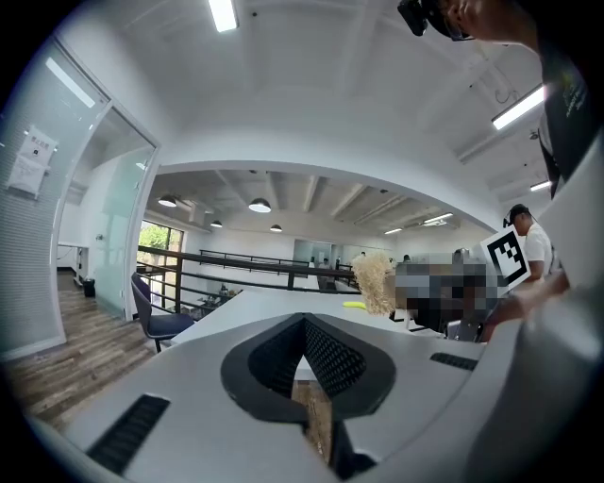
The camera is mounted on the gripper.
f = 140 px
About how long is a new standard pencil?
About 19 cm
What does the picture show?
A fisheye view past a black gripper shows a white table in a bright office with a railing, glass doors, hanging lamps and people on the right.
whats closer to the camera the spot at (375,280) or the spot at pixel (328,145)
the spot at (375,280)
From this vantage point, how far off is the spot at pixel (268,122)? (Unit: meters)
around 1.64 meters
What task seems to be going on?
Handling items with a gripper
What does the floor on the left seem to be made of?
Wood or wood-look planks
